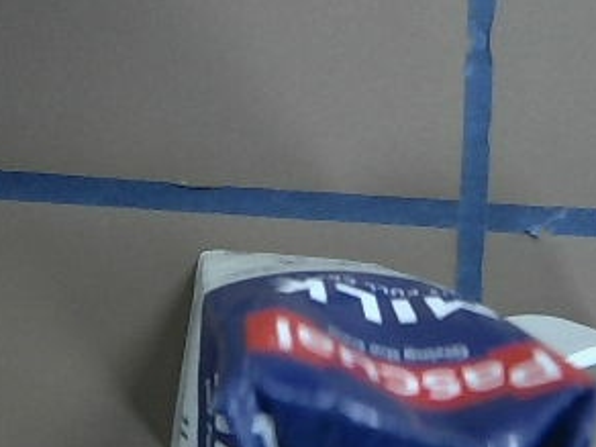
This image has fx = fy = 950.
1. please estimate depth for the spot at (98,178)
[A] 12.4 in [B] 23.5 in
[A] 12.4 in
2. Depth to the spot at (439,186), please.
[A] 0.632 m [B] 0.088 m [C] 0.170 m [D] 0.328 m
[D] 0.328 m
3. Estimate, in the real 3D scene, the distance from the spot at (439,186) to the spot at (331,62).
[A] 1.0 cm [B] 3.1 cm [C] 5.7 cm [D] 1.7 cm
[C] 5.7 cm
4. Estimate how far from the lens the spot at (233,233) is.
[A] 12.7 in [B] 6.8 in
[A] 12.7 in
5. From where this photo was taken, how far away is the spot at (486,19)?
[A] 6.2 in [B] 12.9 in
[B] 12.9 in
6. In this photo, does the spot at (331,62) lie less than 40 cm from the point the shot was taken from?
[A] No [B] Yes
[B] Yes
